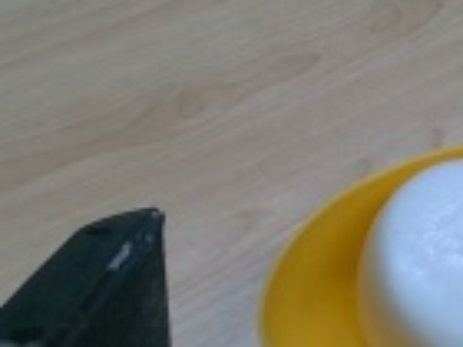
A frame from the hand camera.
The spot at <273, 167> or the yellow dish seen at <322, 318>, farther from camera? The spot at <273, 167> is deeper.
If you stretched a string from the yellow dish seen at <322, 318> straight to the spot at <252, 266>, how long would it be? Around 5.9 cm, point to point.
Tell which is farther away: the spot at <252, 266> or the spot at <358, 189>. The spot at <252, 266> is further away.
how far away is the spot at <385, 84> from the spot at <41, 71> It comes to 13.7 cm.
